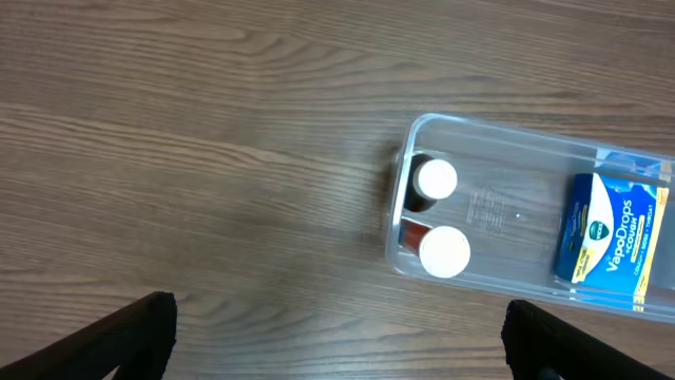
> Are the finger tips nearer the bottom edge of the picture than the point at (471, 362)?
No.
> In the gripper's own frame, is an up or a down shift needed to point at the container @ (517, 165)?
Down.
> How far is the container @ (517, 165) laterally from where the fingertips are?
Right: 196 millimeters.
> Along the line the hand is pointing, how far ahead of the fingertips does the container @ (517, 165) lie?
280 millimeters.
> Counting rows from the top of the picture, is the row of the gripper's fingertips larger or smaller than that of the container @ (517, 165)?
Larger.
